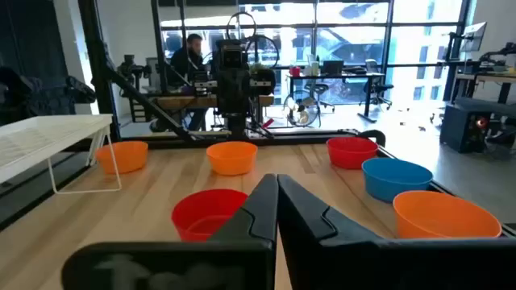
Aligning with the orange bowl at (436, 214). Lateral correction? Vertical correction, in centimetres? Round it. right 26 cm, down 18 cm
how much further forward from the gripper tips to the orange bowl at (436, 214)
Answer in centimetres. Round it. 23 cm
